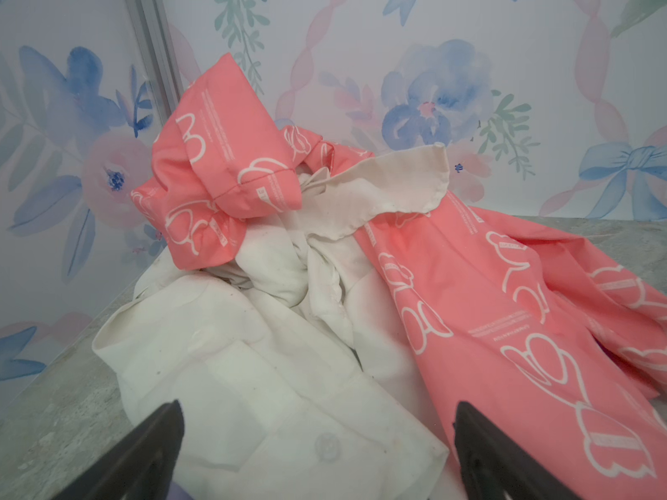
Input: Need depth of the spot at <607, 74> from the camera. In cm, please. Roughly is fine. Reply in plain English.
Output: I'd say 39 cm.
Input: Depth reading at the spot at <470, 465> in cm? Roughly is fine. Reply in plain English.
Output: It's 8 cm away.
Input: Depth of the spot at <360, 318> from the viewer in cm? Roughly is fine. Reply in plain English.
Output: Approximately 20 cm.
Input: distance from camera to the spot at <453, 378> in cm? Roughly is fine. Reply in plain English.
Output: 15 cm or so.
